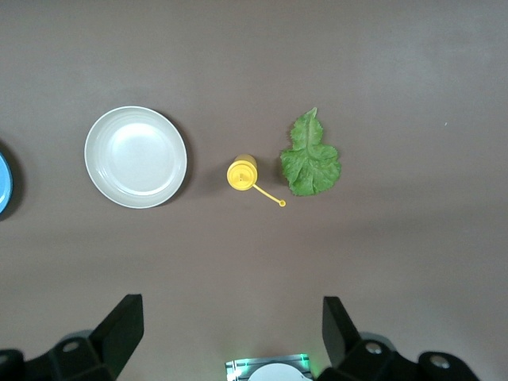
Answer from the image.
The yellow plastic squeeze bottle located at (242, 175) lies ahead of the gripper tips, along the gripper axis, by 31.5 cm.
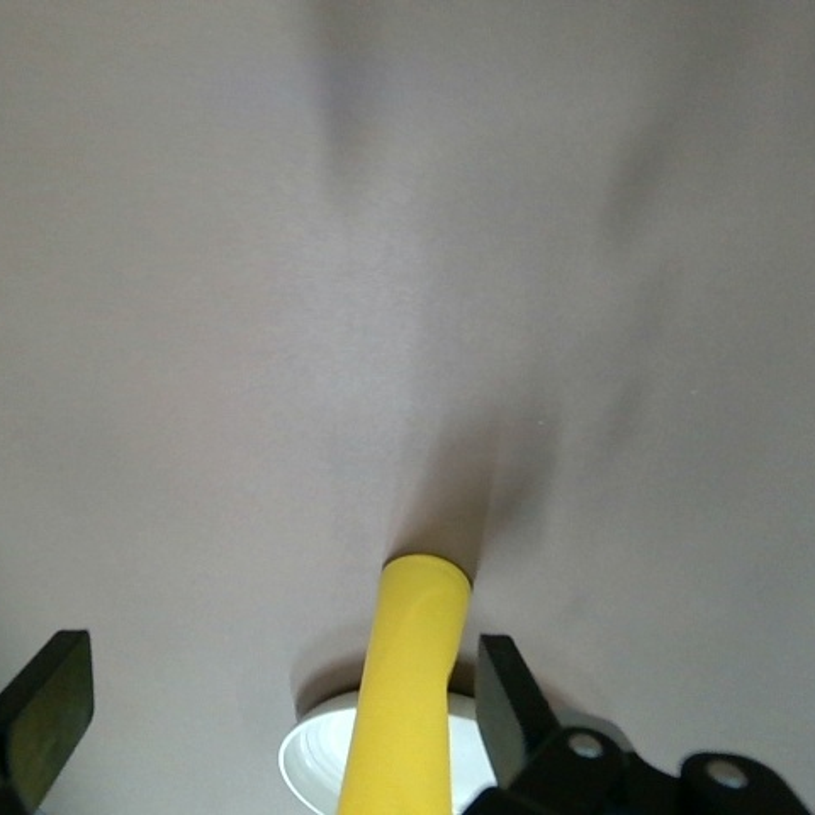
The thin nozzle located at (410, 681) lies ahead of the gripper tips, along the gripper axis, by 9.7 cm.
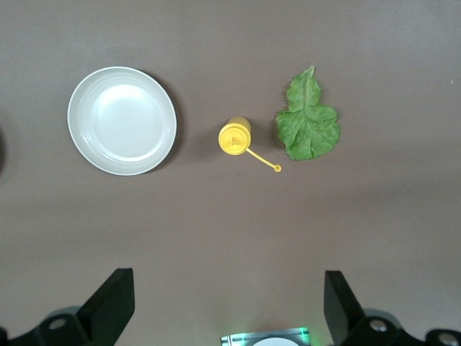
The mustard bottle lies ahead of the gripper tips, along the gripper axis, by 31.3 cm.
